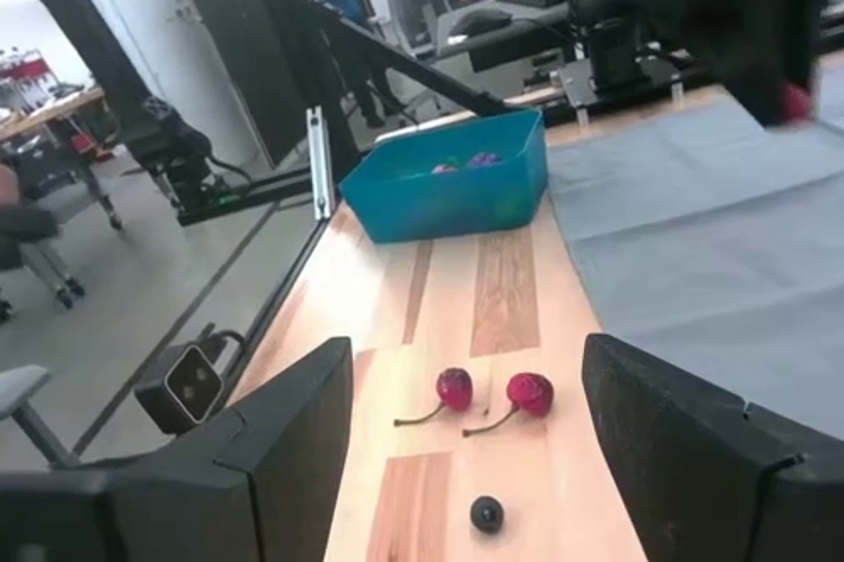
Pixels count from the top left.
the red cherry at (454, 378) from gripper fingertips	214 mm
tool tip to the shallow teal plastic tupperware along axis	396 mm
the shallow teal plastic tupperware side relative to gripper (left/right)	Left
